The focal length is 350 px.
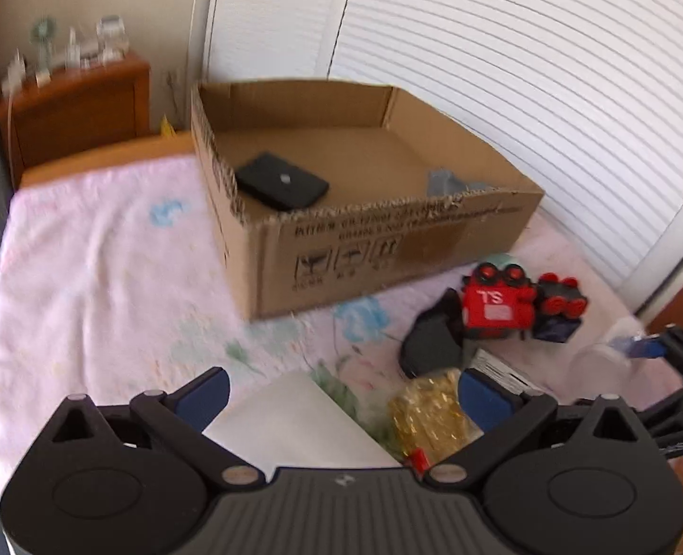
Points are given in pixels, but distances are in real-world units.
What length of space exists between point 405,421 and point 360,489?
0.348ft

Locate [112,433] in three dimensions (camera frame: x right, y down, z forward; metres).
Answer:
(-0.053, 0.036, 0.064)

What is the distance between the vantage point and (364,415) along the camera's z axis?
0.18 meters

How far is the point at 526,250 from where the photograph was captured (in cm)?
32.6

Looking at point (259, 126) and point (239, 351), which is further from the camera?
point (259, 126)

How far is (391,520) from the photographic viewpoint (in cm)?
4.6

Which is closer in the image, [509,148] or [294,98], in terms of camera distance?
[294,98]

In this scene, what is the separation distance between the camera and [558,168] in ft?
1.51

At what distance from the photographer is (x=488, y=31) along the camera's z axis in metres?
0.44

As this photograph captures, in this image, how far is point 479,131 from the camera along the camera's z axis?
53.8cm

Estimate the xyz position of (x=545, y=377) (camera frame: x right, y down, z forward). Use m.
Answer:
(0.151, 0.073, 0.223)

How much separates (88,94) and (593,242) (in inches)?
46.86

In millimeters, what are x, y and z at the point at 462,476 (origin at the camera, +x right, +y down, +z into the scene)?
(23, 38, 58)

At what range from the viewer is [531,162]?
0.49 meters

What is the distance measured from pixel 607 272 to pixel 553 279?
13.69 inches

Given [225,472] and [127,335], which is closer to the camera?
[225,472]

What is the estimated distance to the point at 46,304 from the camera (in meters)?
0.17

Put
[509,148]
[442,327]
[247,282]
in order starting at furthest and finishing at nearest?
1. [509,148]
2. [442,327]
3. [247,282]

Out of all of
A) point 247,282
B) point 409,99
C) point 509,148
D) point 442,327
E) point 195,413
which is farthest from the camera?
point 509,148

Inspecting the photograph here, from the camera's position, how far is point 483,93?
0.50m

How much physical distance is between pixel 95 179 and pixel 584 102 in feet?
2.05

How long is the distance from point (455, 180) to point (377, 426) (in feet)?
0.64

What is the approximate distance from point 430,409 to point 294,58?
3.043 ft
